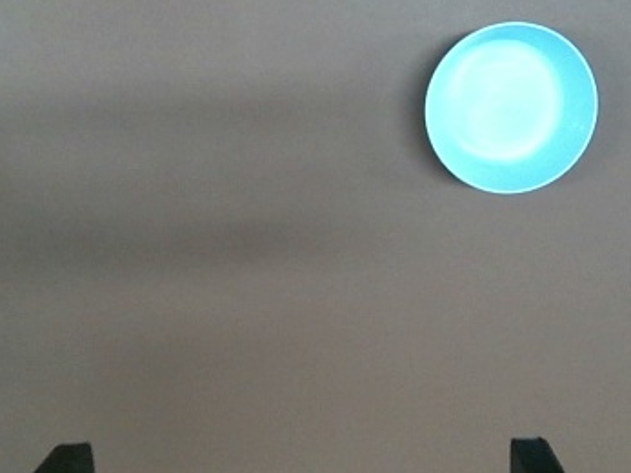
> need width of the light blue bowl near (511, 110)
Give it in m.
About 0.123 m, judging by the image.
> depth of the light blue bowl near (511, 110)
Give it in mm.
Somewhere near 525 mm.
